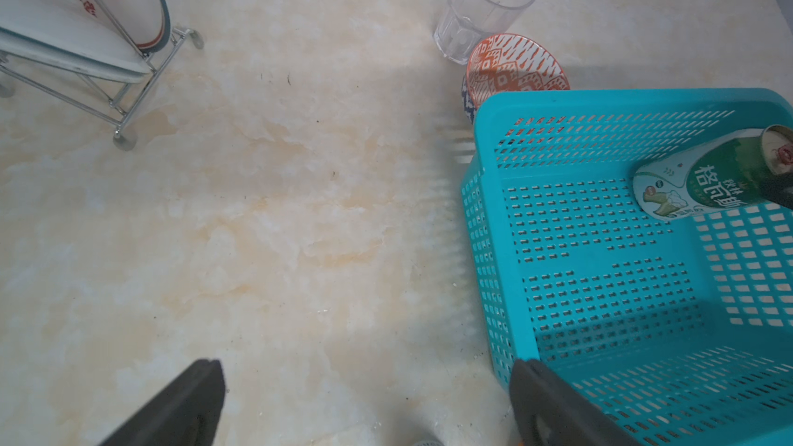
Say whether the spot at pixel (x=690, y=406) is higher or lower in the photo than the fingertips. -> lower
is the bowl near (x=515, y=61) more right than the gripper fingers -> yes
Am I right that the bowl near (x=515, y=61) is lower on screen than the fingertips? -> no
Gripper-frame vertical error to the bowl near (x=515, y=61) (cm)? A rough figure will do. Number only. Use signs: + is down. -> -5
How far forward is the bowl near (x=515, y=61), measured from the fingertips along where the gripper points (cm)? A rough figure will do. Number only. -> 29
